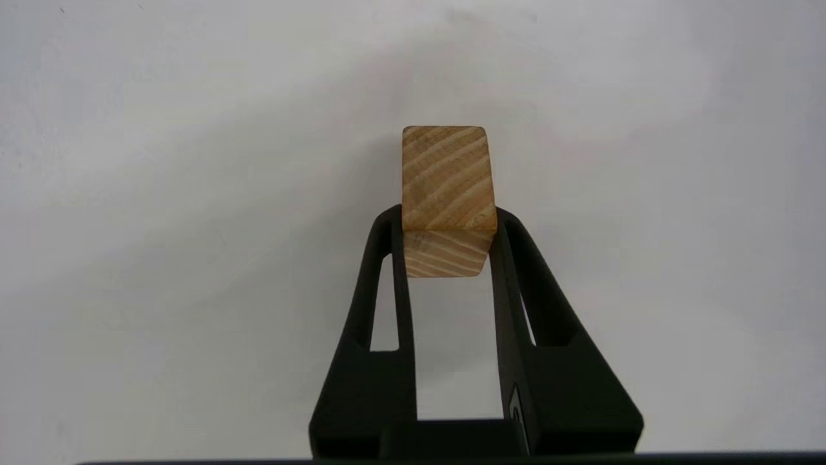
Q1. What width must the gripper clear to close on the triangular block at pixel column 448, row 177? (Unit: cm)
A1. It's about 2.6cm across.

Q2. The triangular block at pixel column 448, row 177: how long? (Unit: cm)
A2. Estimated 4.8cm.

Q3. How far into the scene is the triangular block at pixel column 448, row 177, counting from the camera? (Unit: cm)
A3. It's roughly 12.0cm from the lens.

